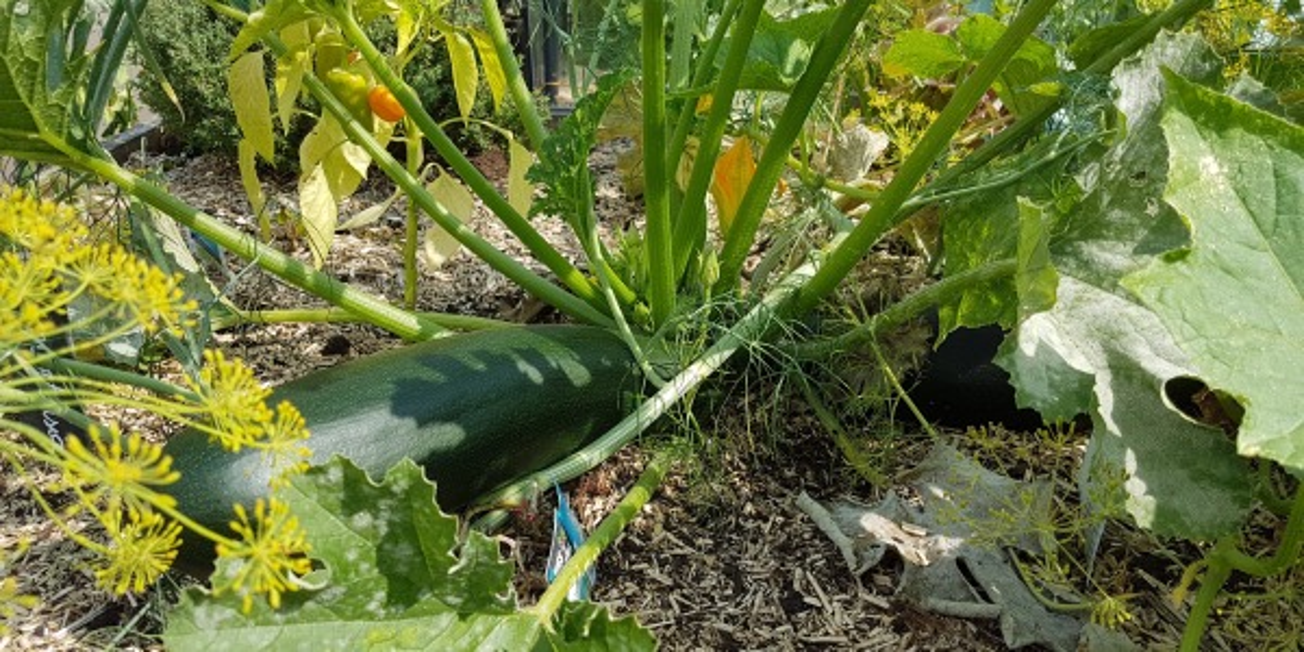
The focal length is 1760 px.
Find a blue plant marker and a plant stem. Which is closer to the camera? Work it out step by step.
Blue plant marker: at (568, 548), depth ≈ 123.7 cm
Plant stem: at (266, 255), depth ≈ 138.0 cm
Depths: 123.7 < 138.0
Answer: blue plant marker
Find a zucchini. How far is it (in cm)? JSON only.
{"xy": [435, 414], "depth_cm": 133.1}
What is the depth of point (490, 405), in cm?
134.9
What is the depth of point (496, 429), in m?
1.343
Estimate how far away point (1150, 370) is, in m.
1.120
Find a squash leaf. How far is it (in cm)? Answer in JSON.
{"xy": [1102, 314], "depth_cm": 116.4}
